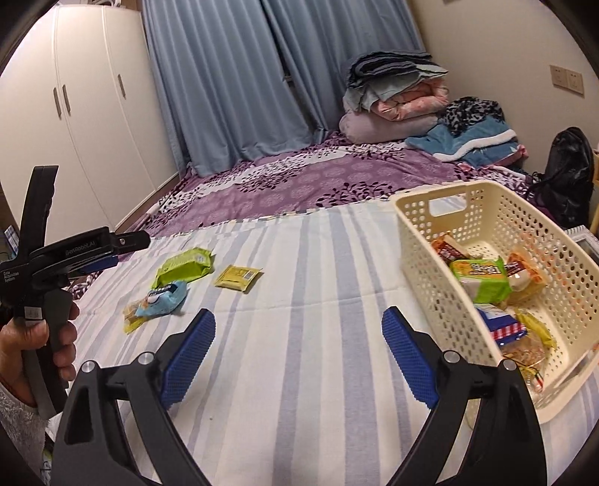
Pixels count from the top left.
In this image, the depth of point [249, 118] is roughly one thousand two hundred eighty-nine millimetres.
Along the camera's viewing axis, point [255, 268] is three hundred eighty-eight millimetres out.
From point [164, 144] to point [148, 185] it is three hundred fifty-five millimetres.
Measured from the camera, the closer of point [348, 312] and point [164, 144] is point [348, 312].
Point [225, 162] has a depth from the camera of one thousand three hundred ninety millimetres.
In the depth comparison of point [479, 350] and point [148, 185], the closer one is point [479, 350].
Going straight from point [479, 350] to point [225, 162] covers one thousand five hundred forty-nine millimetres.
